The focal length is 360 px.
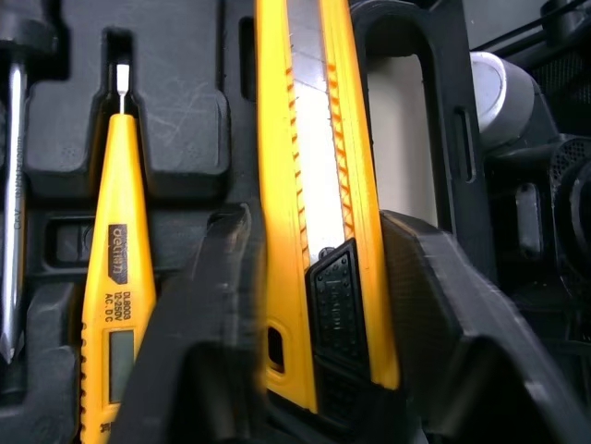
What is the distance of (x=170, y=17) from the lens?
0.111 meters

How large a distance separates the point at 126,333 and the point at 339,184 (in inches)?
2.57

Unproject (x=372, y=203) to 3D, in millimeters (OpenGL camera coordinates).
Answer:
(20, 5, -93)

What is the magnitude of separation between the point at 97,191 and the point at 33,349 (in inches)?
1.69

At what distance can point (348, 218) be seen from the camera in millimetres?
91

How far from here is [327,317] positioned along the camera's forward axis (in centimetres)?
8.6

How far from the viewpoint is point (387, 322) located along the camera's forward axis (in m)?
0.085

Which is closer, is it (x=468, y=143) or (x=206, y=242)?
(x=206, y=242)

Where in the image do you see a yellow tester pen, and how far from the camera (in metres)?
[110,306], 0.090 metres

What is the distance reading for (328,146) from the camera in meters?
0.096

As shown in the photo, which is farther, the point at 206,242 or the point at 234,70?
the point at 234,70

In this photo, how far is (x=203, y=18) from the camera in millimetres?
113

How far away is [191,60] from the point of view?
0.110m

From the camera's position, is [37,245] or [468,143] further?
[468,143]

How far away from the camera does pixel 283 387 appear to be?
0.086 metres

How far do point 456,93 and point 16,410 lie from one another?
159 mm

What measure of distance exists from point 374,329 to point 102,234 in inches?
2.84

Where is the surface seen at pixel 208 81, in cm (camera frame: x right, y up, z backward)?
(-2.7, 4.3, -11.0)
